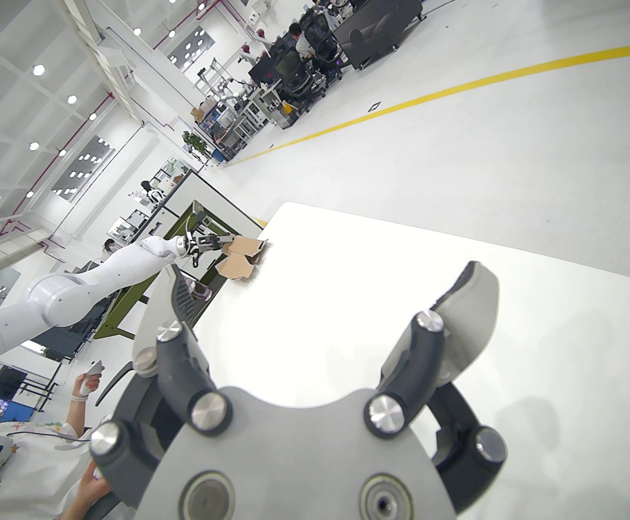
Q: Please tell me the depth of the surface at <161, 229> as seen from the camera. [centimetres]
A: Around 152.3cm.
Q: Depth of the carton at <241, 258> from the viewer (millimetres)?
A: Around 701mm.
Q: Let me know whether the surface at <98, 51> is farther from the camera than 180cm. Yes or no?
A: Yes.
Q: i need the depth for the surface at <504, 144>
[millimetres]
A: Around 1104mm.
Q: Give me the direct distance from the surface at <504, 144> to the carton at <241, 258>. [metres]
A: Around 1.341m.
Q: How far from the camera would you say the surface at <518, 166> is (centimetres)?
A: Around 99.4cm.
